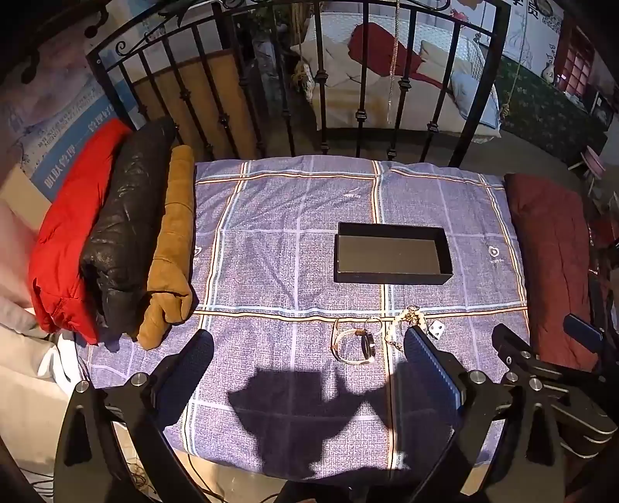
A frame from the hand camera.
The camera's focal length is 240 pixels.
1. Estimate the camera's range to point (122, 201). Answer in cm. Use a full sentence.
Along the camera's viewing axis, point (122, 201) is 28.2 cm out.
2. In this picture, how far from the camera is point (221, 377)? Answer in cm. Use a full sentence.
Relative to the camera, point (221, 377) sits at a depth of 31.9 cm.
3. Depth check: which is nearer the camera, point (400, 300) or point (119, 209)? Use a full sentence.
For point (400, 300) versus point (119, 209), closer to the camera is point (119, 209).
4. So how far is point (491, 144) from point (221, 377)? Answer in cm. Use a full sentence.
A straight line from point (491, 144) to point (221, 377) would be 214.9 cm long.
5. Measure how much further back point (491, 144) is relative to point (481, 251). Answer in cm. Use a full sentence.
The additional distance from the camera to point (491, 144), beyond point (481, 251), is 89.0 cm.
